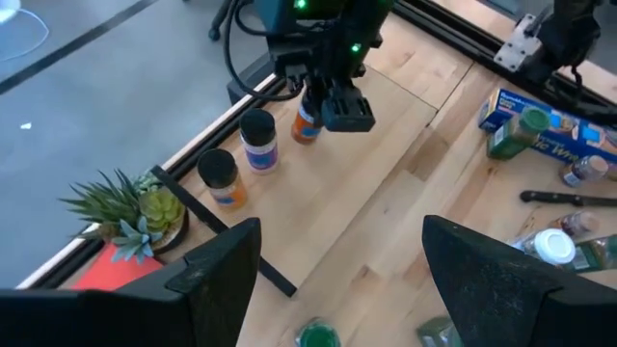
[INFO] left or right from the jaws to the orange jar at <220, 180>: left
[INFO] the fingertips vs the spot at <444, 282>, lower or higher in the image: higher
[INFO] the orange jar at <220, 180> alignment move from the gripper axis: 0.116 meters left; 0.074 meters down
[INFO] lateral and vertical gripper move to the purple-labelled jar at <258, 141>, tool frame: 0.076 meters left; 0.038 meters down
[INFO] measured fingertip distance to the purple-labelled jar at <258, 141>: 0.300 meters
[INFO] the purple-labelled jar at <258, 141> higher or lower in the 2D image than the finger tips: higher
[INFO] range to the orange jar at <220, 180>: 0.364 meters
